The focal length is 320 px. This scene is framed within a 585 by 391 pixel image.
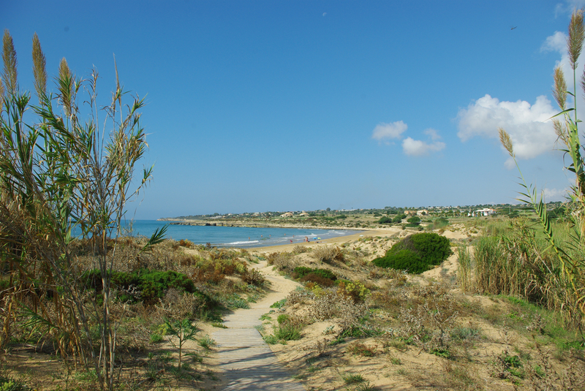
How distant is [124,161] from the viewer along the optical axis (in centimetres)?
393

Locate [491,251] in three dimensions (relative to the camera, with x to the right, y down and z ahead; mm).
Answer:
(6338, 1768, 10266)

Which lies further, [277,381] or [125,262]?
[125,262]

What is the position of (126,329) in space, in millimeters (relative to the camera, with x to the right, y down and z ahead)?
(-3037, 2454, 5918)

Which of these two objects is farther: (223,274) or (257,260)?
(257,260)

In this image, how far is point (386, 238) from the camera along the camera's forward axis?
31.3 metres

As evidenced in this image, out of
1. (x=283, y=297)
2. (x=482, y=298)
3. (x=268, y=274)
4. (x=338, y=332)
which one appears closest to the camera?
(x=338, y=332)

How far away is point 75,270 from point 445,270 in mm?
18896

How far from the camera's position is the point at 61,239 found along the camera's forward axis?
3562 mm

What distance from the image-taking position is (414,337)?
19.5 feet

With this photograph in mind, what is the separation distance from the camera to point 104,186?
3.79 metres

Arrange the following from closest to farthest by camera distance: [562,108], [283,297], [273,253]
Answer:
[562,108] < [283,297] < [273,253]

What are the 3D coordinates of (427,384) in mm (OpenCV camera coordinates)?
(1824, 2551, 4363)

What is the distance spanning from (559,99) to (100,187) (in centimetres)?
612

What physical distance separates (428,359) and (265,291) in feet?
32.3

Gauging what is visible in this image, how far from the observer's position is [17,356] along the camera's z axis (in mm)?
4465

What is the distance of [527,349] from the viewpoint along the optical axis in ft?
18.6

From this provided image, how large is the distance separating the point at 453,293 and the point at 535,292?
6.91 ft

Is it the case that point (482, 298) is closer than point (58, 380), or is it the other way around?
point (58, 380)

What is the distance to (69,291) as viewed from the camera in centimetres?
353

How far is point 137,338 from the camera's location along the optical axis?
5527mm

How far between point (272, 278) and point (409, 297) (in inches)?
362

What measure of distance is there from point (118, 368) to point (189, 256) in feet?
42.3
